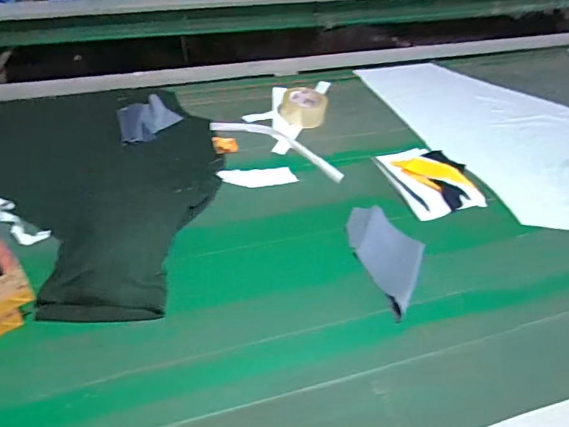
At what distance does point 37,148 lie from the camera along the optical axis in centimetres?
97.6

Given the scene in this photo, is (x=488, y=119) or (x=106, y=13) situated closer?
(x=488, y=119)

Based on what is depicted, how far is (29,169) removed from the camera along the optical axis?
92.6 centimetres

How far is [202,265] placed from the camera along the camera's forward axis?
79.5cm

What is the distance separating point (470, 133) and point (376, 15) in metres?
1.15

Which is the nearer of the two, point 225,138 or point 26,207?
point 26,207

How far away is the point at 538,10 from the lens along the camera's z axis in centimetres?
231.7

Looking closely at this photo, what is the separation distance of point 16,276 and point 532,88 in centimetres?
139.8

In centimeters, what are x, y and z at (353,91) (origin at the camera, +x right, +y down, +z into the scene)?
(18.2, -32.1, 129.1)

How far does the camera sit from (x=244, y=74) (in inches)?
53.56

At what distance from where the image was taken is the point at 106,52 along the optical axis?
5.879 ft

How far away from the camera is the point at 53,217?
0.83 metres

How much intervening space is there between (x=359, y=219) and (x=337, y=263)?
0.321ft

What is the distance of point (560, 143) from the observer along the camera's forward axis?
3.693ft

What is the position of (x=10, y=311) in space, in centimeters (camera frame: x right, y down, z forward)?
(-37.2, 13.3, 63.6)

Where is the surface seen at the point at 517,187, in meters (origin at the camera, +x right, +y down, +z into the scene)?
(0.463, -0.051, 0.996)

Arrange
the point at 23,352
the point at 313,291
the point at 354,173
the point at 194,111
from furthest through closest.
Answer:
the point at 194,111
the point at 354,173
the point at 313,291
the point at 23,352

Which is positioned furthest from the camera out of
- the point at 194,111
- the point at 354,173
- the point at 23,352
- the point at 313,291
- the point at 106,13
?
the point at 106,13

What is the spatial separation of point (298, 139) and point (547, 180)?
51.8 cm

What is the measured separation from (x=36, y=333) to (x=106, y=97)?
657mm

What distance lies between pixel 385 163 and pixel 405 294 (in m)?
0.35

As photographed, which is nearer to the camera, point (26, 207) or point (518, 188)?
point (26, 207)

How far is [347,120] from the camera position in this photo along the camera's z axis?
1.17 m
